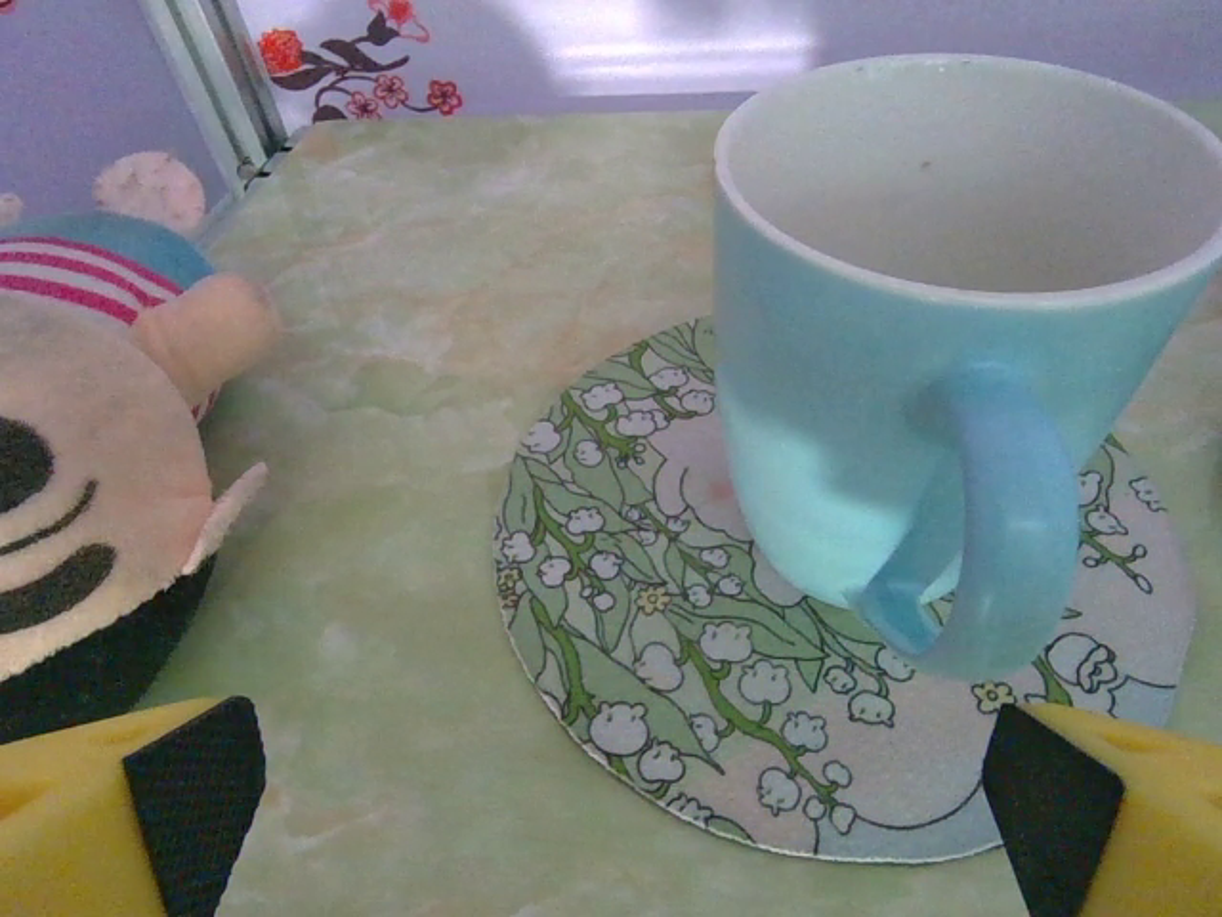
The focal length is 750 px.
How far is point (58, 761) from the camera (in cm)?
7.5
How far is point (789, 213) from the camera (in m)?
0.15
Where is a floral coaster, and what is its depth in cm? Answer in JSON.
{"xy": [631, 631], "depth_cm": 18.6}
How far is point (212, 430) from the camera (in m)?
0.25
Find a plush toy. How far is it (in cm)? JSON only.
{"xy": [88, 516], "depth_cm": 14.5}
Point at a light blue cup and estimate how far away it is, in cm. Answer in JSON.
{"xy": [946, 333], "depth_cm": 10.4}
